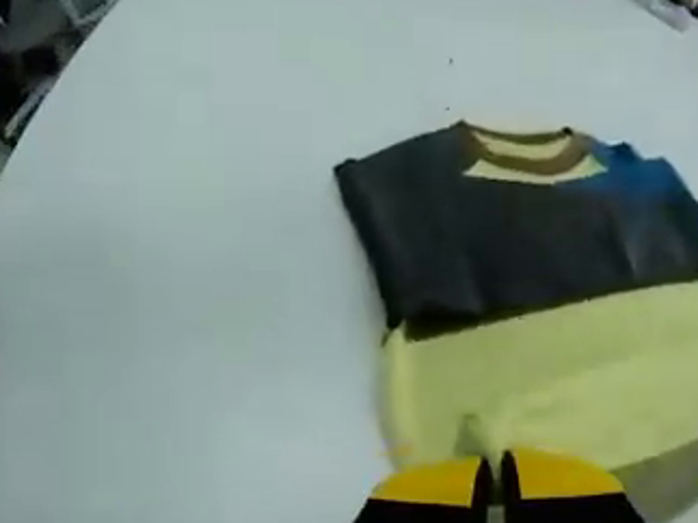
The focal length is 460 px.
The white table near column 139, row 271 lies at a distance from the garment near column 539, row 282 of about 270 millimeters.
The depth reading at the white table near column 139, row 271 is 287 millimeters.
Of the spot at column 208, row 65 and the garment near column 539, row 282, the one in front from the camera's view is the garment near column 539, row 282.
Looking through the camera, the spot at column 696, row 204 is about 344 millimeters away.
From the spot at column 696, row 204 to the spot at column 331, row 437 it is 388 millimeters.
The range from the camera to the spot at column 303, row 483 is 212 millimeters.
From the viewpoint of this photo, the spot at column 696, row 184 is 387 millimeters away.
